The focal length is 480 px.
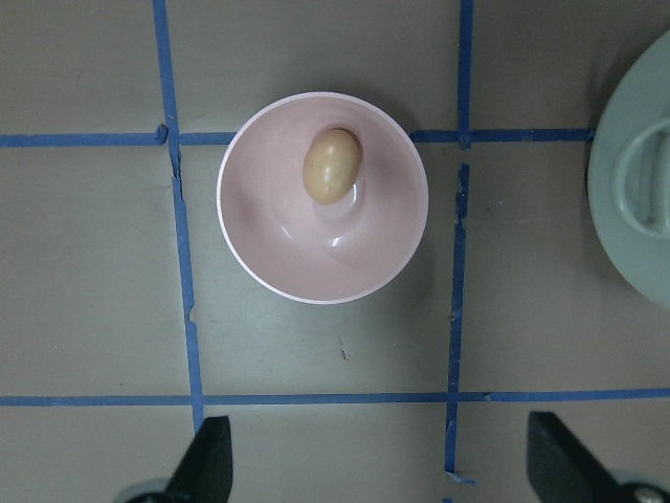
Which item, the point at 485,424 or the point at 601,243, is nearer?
the point at 601,243

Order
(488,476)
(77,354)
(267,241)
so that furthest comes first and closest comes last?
1. (488,476)
2. (77,354)
3. (267,241)

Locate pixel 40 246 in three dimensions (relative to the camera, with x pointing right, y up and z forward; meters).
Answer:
(-0.252, 0.003, 0.406)

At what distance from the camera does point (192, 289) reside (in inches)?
16.34

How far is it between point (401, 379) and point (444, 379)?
38 mm

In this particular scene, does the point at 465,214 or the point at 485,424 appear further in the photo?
the point at 485,424

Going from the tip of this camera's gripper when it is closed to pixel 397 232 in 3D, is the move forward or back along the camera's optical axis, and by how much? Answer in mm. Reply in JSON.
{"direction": "forward", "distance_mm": 224}

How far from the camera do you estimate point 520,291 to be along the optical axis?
1.370 ft

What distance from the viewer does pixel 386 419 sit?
17.41 inches

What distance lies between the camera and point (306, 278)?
380 mm

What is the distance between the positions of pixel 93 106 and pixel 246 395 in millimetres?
274

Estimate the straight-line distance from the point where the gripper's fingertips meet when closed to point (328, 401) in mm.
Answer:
288

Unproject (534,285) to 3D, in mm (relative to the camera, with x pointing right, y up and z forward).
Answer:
(167, -30, 416)

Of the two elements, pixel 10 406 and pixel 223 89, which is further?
pixel 10 406

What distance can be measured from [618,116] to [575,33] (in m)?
0.074

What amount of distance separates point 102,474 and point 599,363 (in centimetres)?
46.8

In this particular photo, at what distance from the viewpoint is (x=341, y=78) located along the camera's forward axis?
0.380 meters

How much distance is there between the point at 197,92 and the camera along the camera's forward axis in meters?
0.381

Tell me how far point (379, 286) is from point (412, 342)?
0.292ft

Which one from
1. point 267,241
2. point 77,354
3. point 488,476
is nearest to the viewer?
point 267,241

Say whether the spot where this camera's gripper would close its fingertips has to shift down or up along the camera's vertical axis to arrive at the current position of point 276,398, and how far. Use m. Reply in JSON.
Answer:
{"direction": "down", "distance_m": 0.075}

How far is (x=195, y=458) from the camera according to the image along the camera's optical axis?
12.1 cm

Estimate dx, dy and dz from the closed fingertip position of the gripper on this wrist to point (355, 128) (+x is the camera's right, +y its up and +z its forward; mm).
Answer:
(0, 146, 188)

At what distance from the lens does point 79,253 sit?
0.408m

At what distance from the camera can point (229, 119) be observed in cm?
38.6

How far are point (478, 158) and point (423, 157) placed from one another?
4.5 cm

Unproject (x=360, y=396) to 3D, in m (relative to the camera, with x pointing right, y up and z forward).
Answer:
(0.019, -0.132, 0.436)
